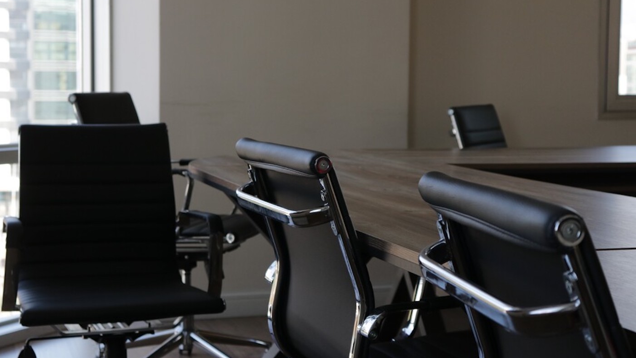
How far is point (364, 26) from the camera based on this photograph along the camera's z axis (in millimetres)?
4259

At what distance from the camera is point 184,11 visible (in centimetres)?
389

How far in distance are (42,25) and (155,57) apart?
574 millimetres

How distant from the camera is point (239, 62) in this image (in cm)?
404

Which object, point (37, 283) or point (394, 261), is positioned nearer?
point (394, 261)

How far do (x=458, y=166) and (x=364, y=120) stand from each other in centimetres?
129

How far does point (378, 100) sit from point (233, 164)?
1.49 meters

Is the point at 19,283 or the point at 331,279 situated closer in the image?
the point at 331,279

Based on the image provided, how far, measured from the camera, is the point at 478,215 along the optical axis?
3.10ft

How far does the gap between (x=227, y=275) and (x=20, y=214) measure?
5.36 ft

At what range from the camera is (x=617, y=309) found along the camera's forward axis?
108cm

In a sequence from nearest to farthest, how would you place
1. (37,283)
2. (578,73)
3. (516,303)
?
(516,303), (37,283), (578,73)

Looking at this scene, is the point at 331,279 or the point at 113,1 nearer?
the point at 331,279

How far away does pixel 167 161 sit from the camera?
277 centimetres

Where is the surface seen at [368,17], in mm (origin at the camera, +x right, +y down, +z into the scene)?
(270, -853, 4263)

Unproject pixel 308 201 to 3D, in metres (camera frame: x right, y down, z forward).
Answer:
(-0.02, 0.05, 1.65)

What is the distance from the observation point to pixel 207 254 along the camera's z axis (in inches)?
126

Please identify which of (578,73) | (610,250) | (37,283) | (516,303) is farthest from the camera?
(578,73)

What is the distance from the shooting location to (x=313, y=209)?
153 centimetres

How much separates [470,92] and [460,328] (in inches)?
62.5

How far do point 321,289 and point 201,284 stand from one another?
2331 millimetres

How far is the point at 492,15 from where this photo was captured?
4816 millimetres

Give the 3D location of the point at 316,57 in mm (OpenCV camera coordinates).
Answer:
(-7, -634, 4180)
